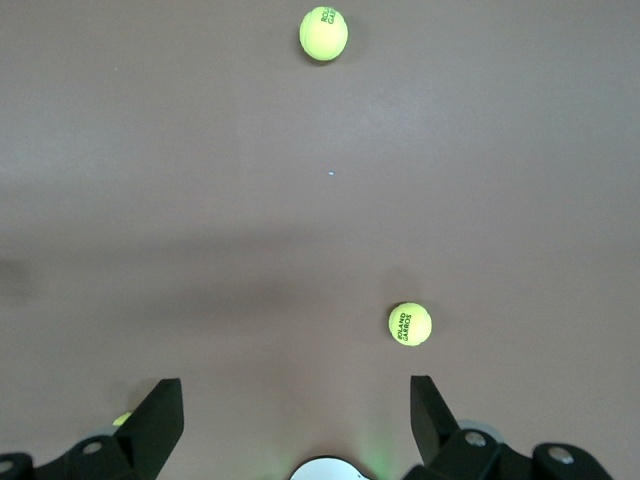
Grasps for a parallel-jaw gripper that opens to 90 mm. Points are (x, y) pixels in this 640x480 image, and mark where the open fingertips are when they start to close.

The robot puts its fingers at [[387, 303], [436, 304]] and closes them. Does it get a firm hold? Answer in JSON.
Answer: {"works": false, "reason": "slips"}

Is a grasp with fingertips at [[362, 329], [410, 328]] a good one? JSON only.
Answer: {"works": false, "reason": "finger_hits_object"}

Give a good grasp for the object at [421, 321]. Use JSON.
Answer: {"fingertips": [[385, 333], [432, 308]]}

